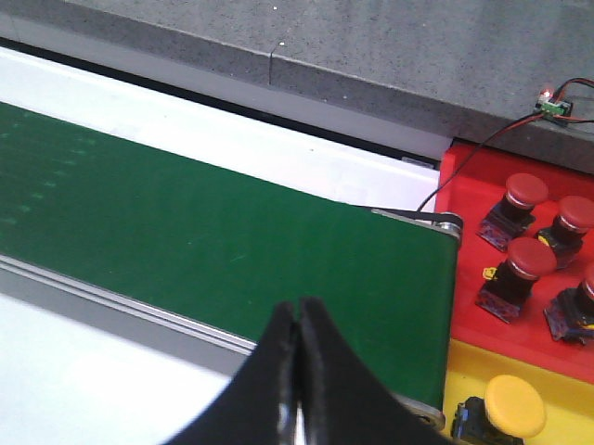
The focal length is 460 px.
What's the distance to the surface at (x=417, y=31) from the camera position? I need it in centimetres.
approx. 57.2 centimetres
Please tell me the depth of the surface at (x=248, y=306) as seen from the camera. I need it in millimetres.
approx. 323 millimetres
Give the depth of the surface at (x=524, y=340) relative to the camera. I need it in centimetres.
approx. 40.0 centimetres
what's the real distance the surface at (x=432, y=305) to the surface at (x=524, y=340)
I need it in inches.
approx. 4.8 inches
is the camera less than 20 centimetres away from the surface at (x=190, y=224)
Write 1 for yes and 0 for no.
0
